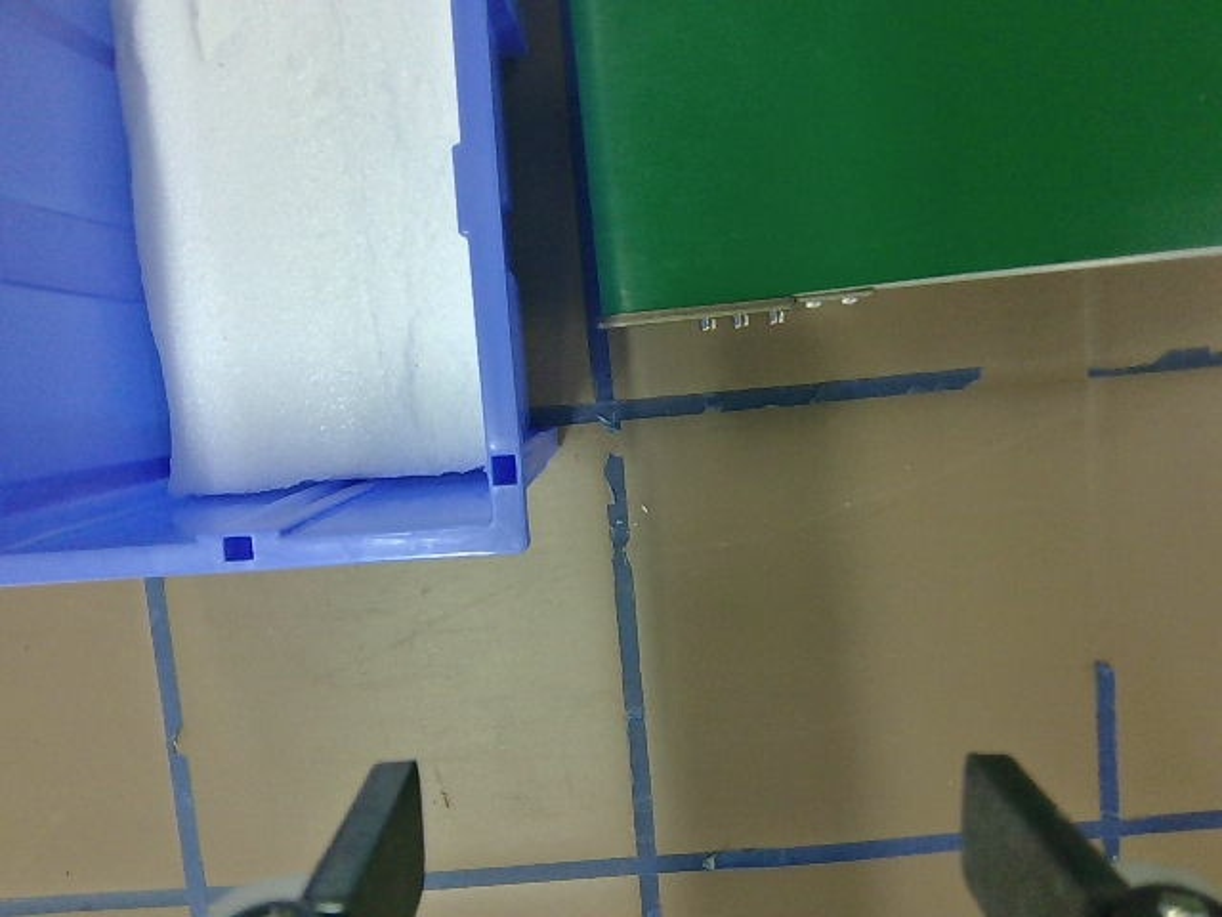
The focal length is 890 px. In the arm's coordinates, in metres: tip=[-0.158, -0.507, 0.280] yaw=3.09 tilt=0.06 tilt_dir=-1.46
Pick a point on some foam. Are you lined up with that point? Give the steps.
Foam: pixel (294, 123)
Going straight down, the gripper lands at: (651, 544)
Offset right in the image ≈ -0.156 m
Offset up in the image ≈ 0.200 m
Image right, in the arm's axes = (cos(yaw), sin(yaw)) = (cos(3.09), sin(3.09)) = (-0.999, 0.052)
Image up, in the arm's axes = (-sin(yaw), cos(yaw)) = (-0.052, -0.999)
Move = offset right * image right + offset up * image up = -0.156 * (-0.999, 0.052) + 0.200 * (-0.052, -0.999) = (0.145, -0.208) m
Goal = tip + move = (-0.158, -0.507) + (0.145, -0.208) = (-0.013, -0.715) m
Length of the move = sqrt(0.145^2 + (-0.208)^2) = 0.254 m
Lined up (within 0.02 m)? 0.254 >= 0.02, so no
